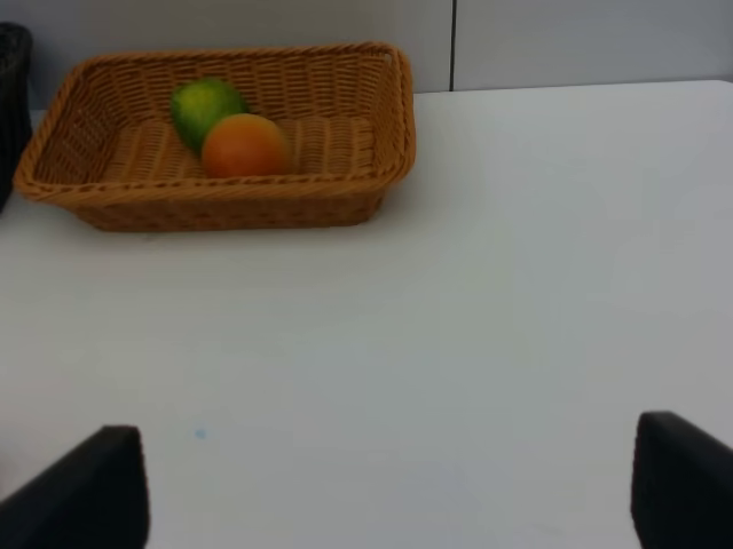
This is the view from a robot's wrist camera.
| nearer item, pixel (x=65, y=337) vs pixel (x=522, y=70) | Pixel (x=65, y=337). |
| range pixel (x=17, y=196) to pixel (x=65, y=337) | 17.6 centimeters. |
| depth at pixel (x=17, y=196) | 59.3 centimeters. |
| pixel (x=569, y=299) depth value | 48.9 centimeters. |
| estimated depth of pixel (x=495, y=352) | 46.1 centimeters. |
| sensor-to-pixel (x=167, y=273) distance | 52.4 centimeters. |
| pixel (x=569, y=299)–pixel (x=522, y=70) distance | 26.7 centimeters. |
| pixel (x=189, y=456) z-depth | 42.0 centimeters. |
